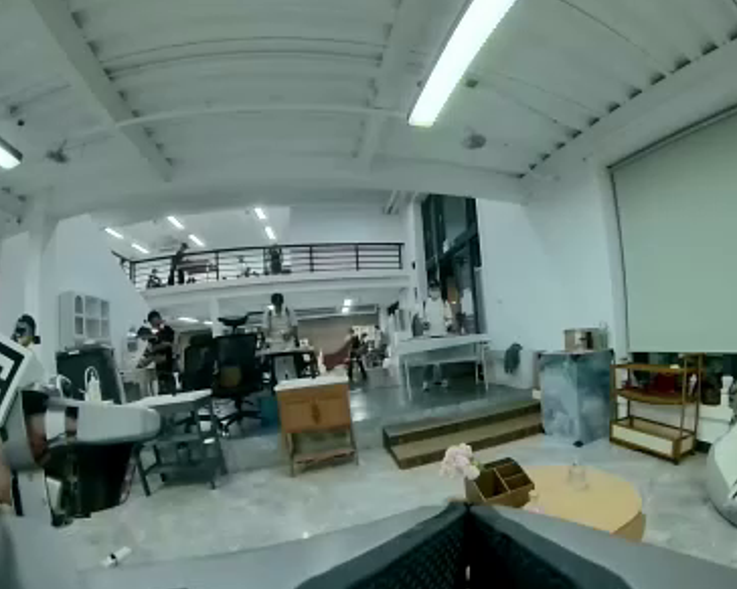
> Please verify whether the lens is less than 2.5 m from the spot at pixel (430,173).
nope
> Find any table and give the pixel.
(596,502)
